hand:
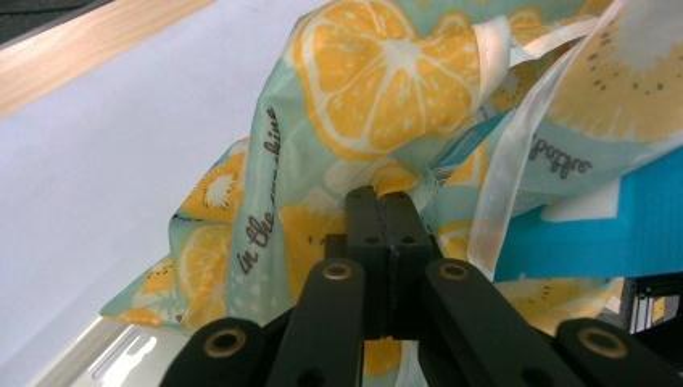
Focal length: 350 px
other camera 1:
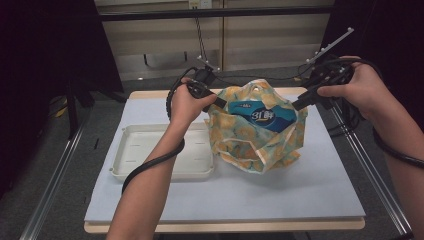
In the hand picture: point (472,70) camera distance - 3.7 inches
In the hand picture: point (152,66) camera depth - 12.6 inches
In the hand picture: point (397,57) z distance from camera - 3.8 inches
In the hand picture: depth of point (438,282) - 2.7 inches
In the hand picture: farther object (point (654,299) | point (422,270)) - point (654,299)
